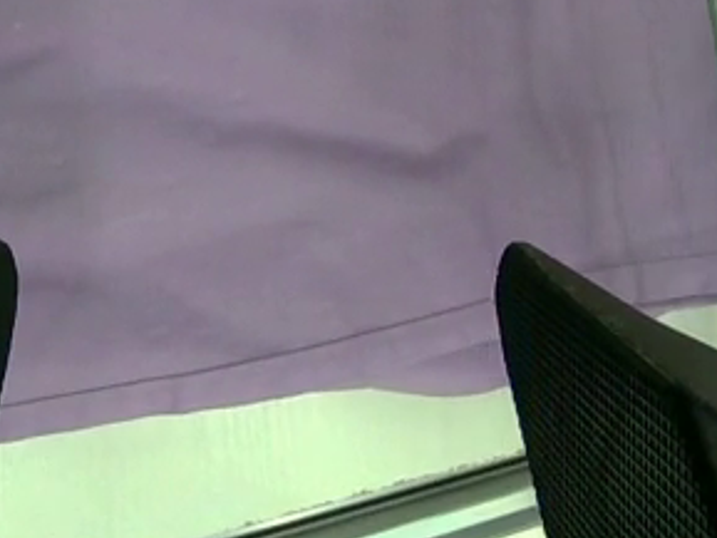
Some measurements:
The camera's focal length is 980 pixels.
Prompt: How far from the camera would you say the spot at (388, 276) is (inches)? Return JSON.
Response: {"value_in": 14.7}

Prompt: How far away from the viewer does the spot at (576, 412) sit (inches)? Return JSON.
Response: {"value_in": 4.7}

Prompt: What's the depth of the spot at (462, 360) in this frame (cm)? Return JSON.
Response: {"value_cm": 40.0}

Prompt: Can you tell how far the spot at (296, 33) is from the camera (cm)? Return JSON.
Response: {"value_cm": 33.5}

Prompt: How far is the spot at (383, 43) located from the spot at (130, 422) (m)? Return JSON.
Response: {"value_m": 0.167}

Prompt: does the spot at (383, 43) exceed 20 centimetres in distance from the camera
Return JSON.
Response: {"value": true}

